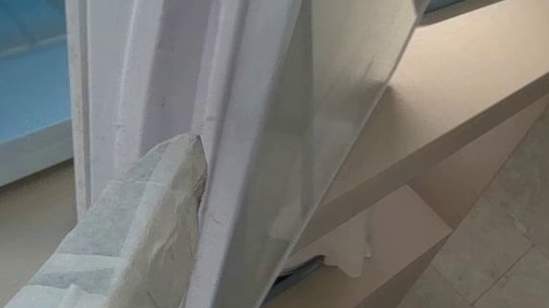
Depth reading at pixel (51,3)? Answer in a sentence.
The distance from the camera to pixel (51,3) comes out to 48.9cm.
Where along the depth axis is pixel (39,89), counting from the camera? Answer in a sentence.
The distance from the camera to pixel (39,89) comes out to 44.1cm.
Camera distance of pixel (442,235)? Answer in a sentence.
The image puts pixel (442,235) at a depth of 112.9cm.
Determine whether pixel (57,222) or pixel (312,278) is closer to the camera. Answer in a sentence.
Comparing pixel (57,222) with pixel (312,278), the nearer to the camera is pixel (57,222).
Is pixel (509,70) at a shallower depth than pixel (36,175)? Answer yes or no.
no
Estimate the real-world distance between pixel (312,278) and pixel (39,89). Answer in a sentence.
distance from pixel (312,278) to pixel (39,89) is roughly 65.9cm
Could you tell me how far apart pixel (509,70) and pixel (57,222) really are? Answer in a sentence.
The distance from pixel (509,70) to pixel (57,222) is 47.3cm.
